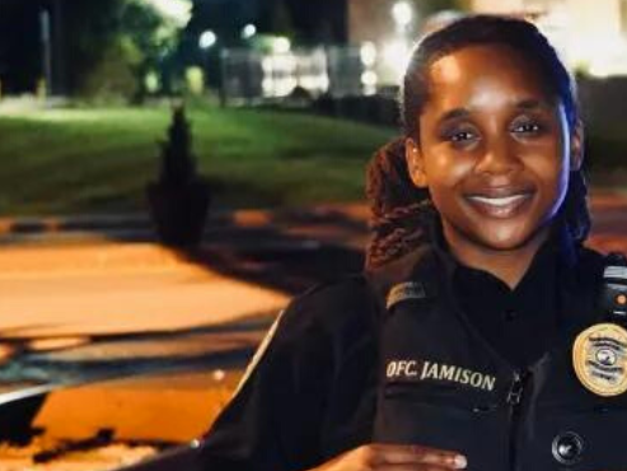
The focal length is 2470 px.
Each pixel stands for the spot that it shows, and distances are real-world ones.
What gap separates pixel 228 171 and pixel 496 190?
35036 mm

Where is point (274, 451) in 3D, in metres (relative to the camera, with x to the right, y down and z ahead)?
(-0.05, 0.26, 2.96)

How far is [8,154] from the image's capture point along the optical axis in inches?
1586

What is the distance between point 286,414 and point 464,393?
0.93ft

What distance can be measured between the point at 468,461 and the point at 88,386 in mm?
9060

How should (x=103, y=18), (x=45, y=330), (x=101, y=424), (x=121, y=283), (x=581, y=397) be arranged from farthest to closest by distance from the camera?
(x=103, y=18)
(x=121, y=283)
(x=45, y=330)
(x=101, y=424)
(x=581, y=397)

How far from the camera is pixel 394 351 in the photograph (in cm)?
281

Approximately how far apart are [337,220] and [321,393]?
27.9 meters

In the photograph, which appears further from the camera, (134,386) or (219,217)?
(219,217)

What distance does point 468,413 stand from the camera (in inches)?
109

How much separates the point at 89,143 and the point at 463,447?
39.2 meters

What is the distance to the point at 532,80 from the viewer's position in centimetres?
286

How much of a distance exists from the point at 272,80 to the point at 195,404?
50.1 m

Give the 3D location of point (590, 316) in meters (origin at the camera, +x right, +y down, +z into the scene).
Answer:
(0.31, 0.09, 2.80)

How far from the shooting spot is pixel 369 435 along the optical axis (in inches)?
115

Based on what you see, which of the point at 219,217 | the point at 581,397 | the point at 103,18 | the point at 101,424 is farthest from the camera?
the point at 103,18

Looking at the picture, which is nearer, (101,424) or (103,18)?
(101,424)

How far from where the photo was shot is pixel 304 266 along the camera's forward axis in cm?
2246

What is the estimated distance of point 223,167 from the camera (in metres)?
38.5

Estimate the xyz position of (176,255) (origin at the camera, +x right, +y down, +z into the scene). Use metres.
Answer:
(-1.31, 0.19, 24.27)

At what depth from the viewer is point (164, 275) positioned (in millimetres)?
21843

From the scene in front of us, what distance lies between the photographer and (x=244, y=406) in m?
2.96
